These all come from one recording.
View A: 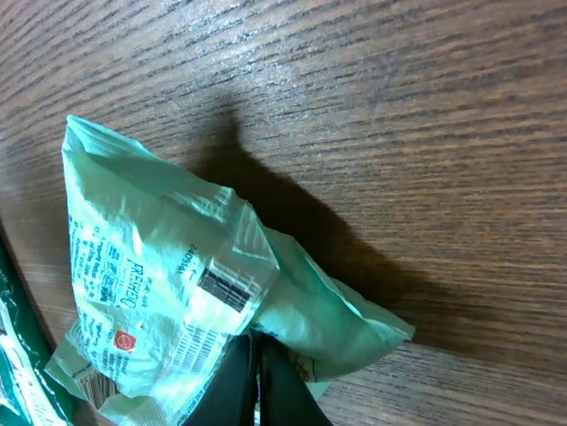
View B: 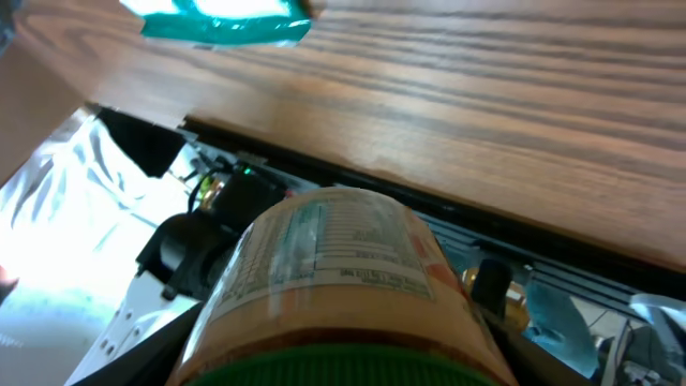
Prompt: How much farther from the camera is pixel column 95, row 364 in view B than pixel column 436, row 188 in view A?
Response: 215mm

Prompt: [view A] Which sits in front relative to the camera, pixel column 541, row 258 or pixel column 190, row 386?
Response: Pixel column 541, row 258

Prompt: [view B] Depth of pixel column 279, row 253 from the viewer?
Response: Roughly 76mm

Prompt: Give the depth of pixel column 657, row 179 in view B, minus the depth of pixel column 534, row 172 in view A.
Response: 89mm

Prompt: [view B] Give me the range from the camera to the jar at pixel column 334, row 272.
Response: Roughly 67mm

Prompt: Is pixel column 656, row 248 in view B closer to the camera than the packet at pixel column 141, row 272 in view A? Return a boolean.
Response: False

